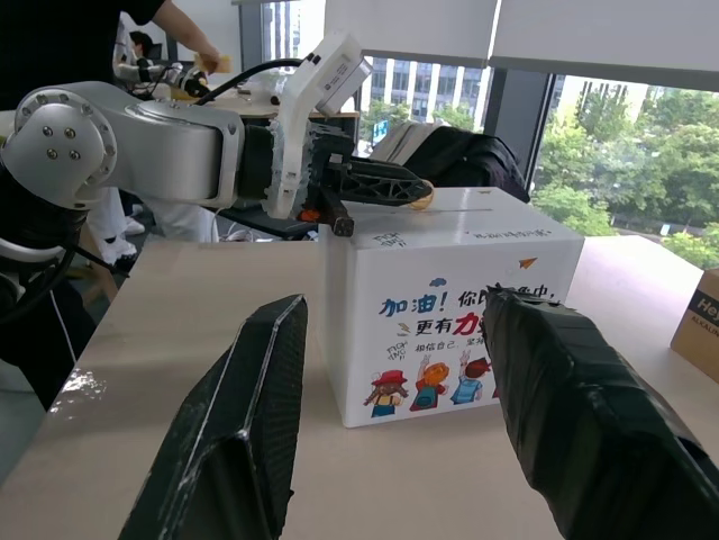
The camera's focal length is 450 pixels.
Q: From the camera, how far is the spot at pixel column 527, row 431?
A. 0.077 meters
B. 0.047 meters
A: A
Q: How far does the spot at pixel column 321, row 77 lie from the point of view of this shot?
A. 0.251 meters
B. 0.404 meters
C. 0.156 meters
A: A
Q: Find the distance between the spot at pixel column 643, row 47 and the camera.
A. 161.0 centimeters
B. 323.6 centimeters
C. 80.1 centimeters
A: C
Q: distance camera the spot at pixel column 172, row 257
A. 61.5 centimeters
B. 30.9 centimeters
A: A
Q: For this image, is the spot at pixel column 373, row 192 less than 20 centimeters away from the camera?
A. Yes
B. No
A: B
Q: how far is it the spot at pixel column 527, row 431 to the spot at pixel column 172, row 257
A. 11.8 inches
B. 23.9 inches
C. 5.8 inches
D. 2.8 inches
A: B
